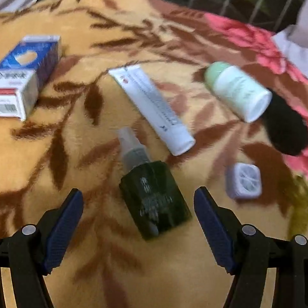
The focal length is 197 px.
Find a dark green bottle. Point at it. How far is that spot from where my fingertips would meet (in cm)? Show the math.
Where the fingertips would meet: at (139, 193), depth ≈ 13.1 cm
Dark green bottle: at (154, 199), depth ≈ 12.1 cm
Forward = object depth − fingertip depth = 12.1 − 13.1 = -1.0 cm
Right of the fingertips ≈ 0.9 cm
Down from the fingertips ≈ 0.2 cm
Total distance = √(forward² + right² + down²) = √((-1.0)² + 0.9² + 0.2²) = 1.4 cm
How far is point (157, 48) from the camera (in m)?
0.27
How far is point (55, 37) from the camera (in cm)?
19.0
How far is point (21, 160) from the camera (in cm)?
13.3
